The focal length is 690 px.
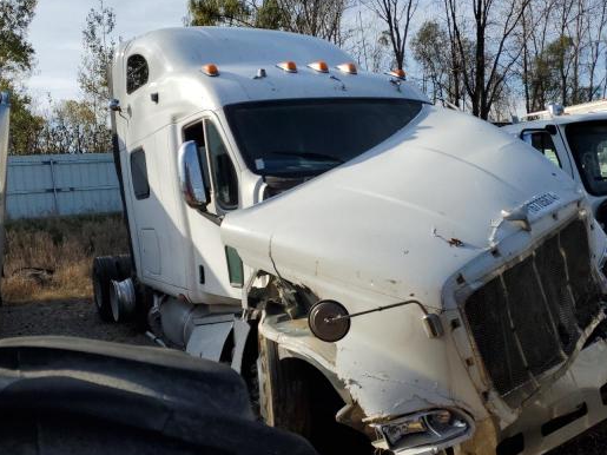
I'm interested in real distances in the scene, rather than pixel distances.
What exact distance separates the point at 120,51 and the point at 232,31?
131 cm

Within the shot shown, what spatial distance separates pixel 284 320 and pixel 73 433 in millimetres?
2443

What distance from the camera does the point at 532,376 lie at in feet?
11.0

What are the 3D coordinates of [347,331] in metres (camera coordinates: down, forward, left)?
(0.50, 3.34, -0.21)

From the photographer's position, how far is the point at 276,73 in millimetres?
5516

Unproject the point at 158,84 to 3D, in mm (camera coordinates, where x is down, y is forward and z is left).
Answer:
(-1244, 6068, 1259)

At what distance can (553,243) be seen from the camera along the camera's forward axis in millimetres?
3697

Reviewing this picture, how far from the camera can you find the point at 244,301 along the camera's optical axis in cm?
422

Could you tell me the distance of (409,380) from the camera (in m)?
3.16

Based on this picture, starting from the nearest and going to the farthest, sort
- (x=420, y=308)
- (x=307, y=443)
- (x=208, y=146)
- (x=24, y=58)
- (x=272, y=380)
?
(x=307, y=443) < (x=420, y=308) < (x=272, y=380) < (x=208, y=146) < (x=24, y=58)

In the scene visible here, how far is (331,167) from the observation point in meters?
4.81

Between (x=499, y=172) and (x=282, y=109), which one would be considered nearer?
(x=499, y=172)

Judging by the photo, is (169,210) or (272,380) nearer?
(272,380)

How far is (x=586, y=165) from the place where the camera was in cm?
683

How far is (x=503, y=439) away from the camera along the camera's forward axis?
324cm

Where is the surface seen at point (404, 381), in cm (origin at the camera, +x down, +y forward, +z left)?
(71, 316, -47)

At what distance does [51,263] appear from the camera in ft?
43.6

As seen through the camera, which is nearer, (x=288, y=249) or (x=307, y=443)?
(x=307, y=443)

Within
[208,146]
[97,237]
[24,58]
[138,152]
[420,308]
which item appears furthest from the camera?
[24,58]

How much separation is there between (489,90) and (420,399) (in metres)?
18.9

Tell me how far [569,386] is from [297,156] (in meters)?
2.36

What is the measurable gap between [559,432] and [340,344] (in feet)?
4.02

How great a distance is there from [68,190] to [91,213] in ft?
4.39
